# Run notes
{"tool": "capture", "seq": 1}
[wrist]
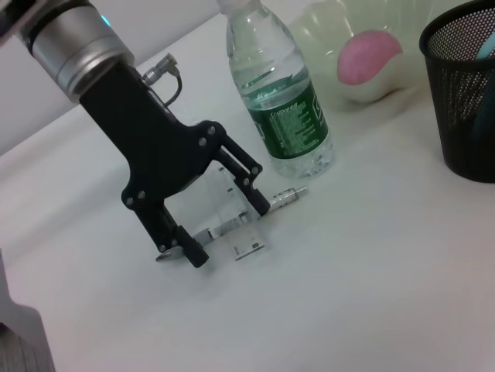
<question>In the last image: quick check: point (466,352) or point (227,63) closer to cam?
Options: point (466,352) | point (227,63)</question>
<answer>point (466,352)</answer>
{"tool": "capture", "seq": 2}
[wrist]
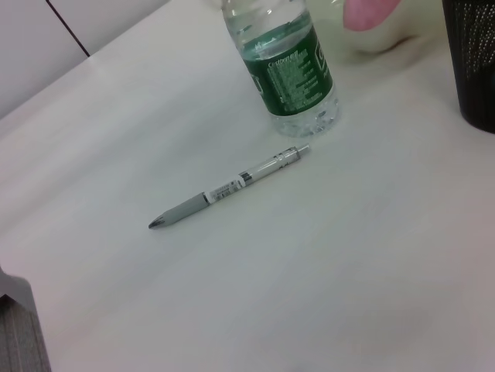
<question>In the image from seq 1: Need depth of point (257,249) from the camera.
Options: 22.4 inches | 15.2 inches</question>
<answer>15.2 inches</answer>
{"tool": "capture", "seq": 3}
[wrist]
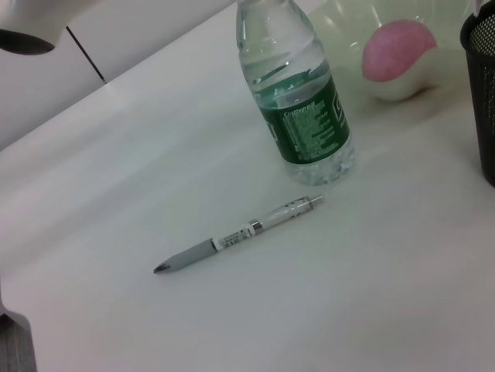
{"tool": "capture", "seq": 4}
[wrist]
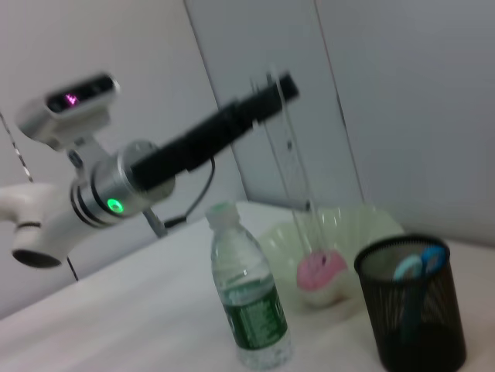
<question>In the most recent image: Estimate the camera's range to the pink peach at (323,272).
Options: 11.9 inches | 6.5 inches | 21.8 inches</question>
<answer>21.8 inches</answer>
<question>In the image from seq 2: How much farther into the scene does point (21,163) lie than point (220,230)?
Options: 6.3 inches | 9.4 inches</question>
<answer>9.4 inches</answer>
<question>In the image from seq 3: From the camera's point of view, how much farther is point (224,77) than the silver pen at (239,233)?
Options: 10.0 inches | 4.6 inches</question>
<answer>10.0 inches</answer>
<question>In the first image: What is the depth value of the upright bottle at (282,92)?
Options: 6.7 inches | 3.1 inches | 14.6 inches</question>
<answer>14.6 inches</answer>
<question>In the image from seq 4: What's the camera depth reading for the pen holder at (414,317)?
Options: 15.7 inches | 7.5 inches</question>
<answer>15.7 inches</answer>
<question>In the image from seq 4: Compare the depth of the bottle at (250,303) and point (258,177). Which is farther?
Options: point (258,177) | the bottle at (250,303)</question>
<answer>point (258,177)</answer>
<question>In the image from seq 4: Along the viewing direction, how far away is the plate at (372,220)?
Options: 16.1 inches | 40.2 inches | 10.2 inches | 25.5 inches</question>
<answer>25.5 inches</answer>
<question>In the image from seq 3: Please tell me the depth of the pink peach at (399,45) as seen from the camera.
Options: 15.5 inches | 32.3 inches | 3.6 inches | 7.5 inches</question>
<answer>15.5 inches</answer>
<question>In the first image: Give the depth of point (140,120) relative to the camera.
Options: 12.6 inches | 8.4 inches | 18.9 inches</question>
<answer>12.6 inches</answer>
